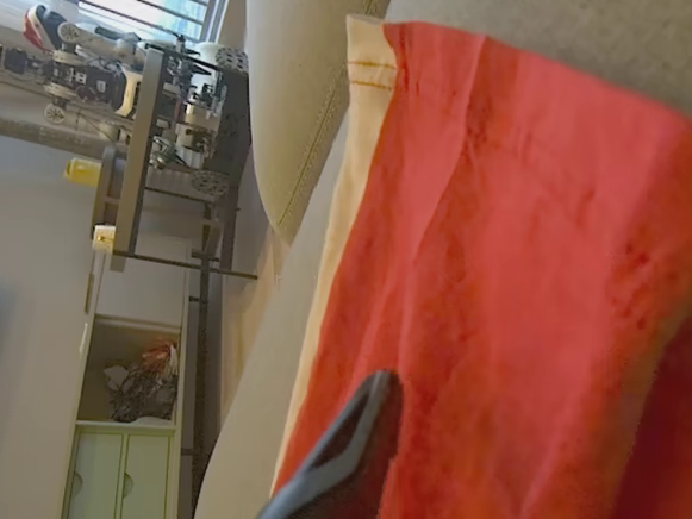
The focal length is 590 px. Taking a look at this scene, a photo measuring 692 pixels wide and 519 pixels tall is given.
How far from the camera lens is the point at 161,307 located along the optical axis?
8.101 ft

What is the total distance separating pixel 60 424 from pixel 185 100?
131.2cm

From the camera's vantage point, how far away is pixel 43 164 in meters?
3.049

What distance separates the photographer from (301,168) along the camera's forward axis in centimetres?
55.4

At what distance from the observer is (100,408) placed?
7.961ft

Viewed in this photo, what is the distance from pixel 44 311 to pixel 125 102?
2.843ft

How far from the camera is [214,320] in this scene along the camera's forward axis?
8.817 feet

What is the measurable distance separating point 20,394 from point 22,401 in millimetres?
30

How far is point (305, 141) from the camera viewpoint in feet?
1.774

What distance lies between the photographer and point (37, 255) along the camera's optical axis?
2.775 meters

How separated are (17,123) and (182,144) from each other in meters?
0.788

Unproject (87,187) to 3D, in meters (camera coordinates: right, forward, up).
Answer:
(-1.121, 3.032, 0.319)

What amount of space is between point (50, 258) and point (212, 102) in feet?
3.007

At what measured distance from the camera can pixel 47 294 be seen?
105.48 inches

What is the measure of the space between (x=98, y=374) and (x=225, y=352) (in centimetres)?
48.7

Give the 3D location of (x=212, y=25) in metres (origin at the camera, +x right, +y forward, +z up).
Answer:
(-0.658, 3.361, 1.206)

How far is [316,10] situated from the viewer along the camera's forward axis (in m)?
0.503

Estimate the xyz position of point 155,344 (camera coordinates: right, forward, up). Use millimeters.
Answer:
(-697, 2485, -326)
